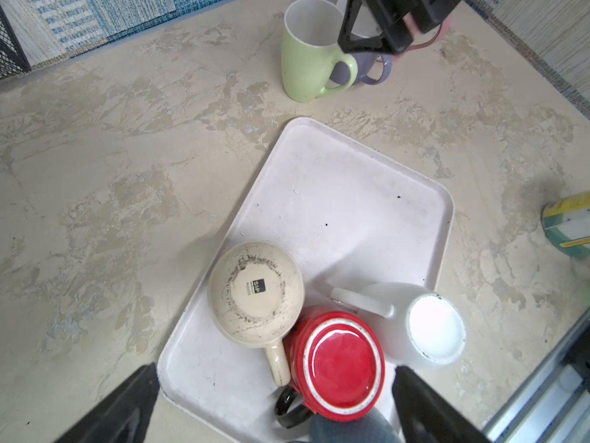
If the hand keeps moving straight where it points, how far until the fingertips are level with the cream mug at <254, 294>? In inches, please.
4.3 inches along the approach axis.

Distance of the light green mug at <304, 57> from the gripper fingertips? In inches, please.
It measures 13.0 inches.

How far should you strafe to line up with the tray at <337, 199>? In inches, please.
About 3.7 inches right.

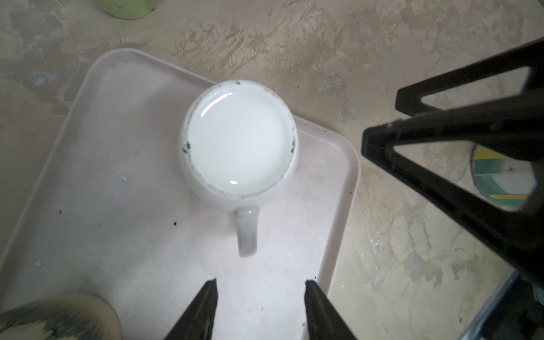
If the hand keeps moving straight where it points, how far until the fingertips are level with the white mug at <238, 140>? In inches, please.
0.9 inches along the approach axis.

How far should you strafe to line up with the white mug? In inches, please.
About 0.4 inches left.

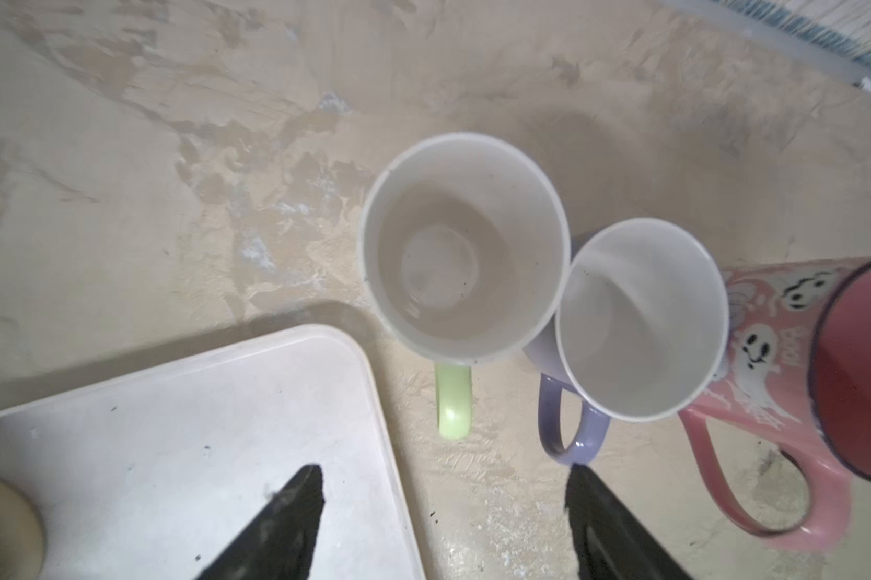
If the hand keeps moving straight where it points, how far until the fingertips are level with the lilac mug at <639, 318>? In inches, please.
5.0 inches along the approach axis.

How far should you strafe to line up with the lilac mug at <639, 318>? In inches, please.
About 4.8 inches right.

